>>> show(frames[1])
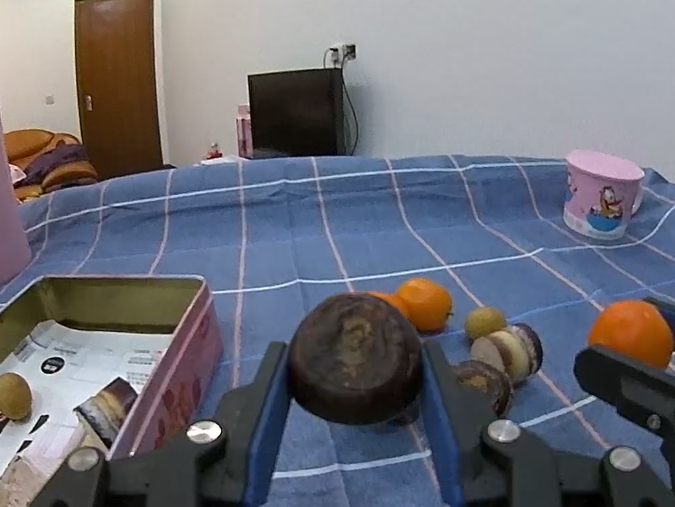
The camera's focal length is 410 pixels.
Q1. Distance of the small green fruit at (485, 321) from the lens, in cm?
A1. Approximately 24.6 centimetres.

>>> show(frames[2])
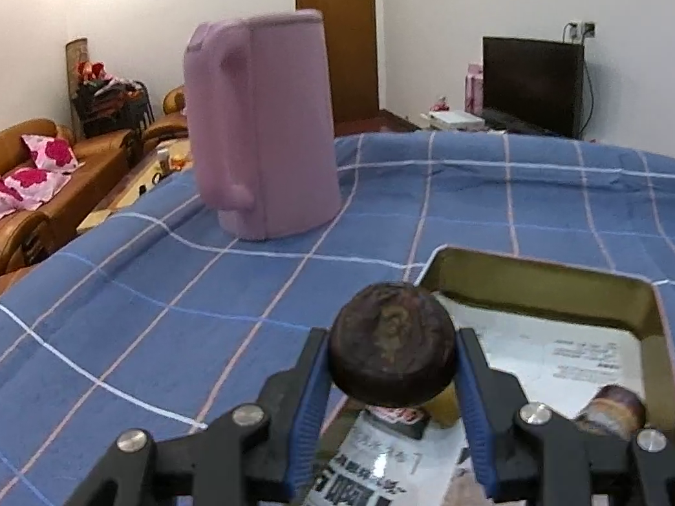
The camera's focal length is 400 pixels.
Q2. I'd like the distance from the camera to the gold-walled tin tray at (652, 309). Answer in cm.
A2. Estimated at 20.0 centimetres.

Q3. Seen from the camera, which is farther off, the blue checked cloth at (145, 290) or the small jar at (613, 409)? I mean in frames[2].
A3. That would be the blue checked cloth.

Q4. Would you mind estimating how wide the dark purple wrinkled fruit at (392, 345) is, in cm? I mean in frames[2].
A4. Somewhere near 3.6 centimetres.

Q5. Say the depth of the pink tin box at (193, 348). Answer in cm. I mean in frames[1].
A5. Depth: 20.3 centimetres.

